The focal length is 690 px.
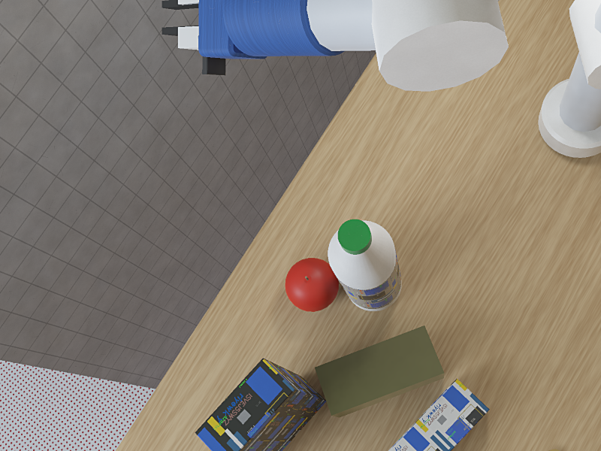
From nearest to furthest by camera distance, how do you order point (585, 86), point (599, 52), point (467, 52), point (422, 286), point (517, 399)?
point (467, 52) < point (599, 52) < point (585, 86) < point (517, 399) < point (422, 286)

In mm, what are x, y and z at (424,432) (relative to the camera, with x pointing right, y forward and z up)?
(128, 721, -215)

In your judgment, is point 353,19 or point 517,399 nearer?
point 353,19

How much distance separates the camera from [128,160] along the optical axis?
3.637ft

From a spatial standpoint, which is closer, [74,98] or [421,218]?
[421,218]

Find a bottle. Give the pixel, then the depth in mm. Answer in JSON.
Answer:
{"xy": [366, 264], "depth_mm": 650}

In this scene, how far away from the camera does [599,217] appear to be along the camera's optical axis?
2.588ft

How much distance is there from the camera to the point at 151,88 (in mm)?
1067

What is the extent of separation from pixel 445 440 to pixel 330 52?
451mm

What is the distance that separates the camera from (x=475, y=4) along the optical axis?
34.8cm

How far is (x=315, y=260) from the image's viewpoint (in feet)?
2.58

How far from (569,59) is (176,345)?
1126mm

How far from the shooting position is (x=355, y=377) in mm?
726

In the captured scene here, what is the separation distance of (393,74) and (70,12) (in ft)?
1.97

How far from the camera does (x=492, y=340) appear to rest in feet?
2.53

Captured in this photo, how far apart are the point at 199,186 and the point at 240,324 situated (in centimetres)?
57.5

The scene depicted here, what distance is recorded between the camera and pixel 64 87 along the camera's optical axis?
0.91 meters

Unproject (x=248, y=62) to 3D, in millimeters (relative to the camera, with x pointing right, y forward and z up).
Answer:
(-96, 1283, 300)
